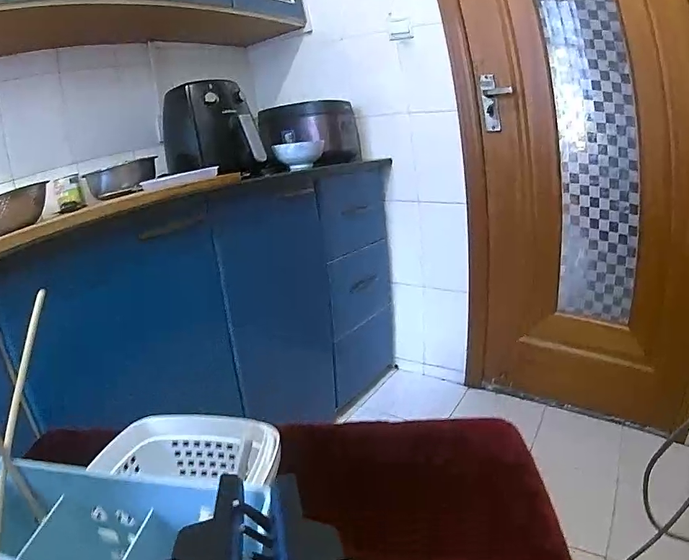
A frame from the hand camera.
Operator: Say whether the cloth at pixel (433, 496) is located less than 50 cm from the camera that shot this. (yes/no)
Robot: Yes
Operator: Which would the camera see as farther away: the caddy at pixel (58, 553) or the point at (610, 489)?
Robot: The point at (610, 489)
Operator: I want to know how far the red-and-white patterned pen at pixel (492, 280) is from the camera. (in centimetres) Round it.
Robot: Not visible
